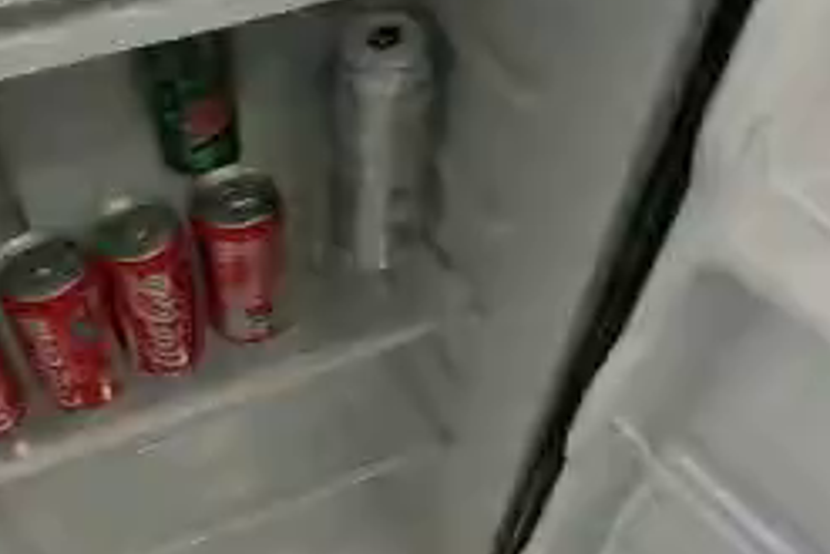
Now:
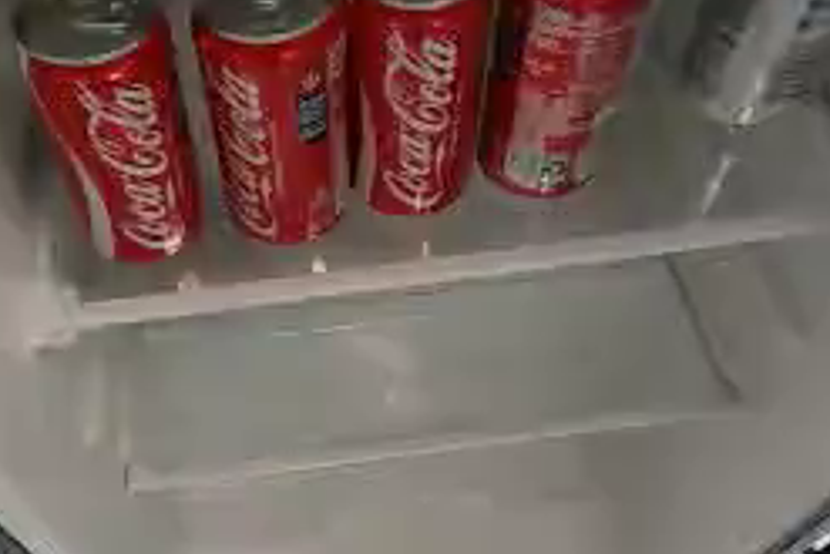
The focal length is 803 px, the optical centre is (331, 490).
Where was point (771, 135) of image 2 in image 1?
[404, 271]
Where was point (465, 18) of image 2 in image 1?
[170, 258]
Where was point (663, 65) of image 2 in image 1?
[323, 237]
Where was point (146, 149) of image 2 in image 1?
out of view
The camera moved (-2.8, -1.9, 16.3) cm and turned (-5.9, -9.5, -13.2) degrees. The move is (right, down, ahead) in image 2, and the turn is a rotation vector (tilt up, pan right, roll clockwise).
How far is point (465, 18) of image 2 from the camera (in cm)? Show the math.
Match in image 1: (170, 258)
Lens distortion: small
Without the rotation = (170, 258) rotated by (5.9, 9.5, 13.2) degrees = (369, 153)
Shift in y = 153 - 18 = 135 px
Pixels from centre = 153 - 490 = -337 px
Depth = (focal length * move down - pixels from centre * move ahead) / shift = (803 * (-1.9) - (-337) * 16.3) / 135 = (-1525.7 - (-5493.1)) / 135 = 3967.4 / 135 = 29.4 cm
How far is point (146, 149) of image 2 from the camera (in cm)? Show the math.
Match in image 1: out of view, so can't triangulate
Depth: about 31.1 cm
